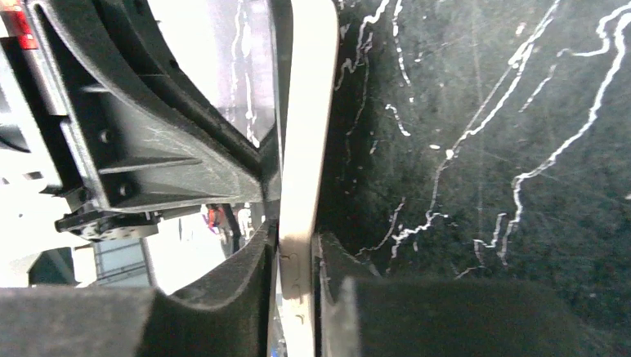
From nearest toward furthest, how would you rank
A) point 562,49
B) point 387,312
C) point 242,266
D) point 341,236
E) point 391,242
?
point 387,312 < point 562,49 < point 242,266 < point 391,242 < point 341,236

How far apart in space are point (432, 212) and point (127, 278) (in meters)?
2.500

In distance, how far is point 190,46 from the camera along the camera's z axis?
0.370m

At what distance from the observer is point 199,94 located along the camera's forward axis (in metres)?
0.190

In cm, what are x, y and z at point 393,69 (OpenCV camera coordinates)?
(2.4, -3.3, 10.8)

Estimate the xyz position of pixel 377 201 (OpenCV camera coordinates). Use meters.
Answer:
(0.023, 0.009, 0.131)

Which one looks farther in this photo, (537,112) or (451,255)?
(451,255)

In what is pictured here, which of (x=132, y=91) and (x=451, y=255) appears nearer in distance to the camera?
(x=451, y=255)

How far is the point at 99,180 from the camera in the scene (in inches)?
6.34

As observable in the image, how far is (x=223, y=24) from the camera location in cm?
25.2

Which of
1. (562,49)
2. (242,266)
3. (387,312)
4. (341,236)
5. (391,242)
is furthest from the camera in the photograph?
(341,236)

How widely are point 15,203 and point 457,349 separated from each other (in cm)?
43.8

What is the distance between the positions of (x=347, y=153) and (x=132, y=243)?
256.7cm

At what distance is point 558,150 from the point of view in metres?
0.071

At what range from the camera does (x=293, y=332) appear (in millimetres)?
130

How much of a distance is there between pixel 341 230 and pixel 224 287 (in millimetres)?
90

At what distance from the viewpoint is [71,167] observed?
0.170 meters

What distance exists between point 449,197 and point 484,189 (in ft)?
0.039

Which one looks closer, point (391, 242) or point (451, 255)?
point (451, 255)

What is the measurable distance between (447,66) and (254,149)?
0.122 metres

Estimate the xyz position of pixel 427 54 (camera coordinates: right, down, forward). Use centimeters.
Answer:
(3.0, -3.3, 9.6)

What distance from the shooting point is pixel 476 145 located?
88 millimetres

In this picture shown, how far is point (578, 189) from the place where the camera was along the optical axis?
69 mm
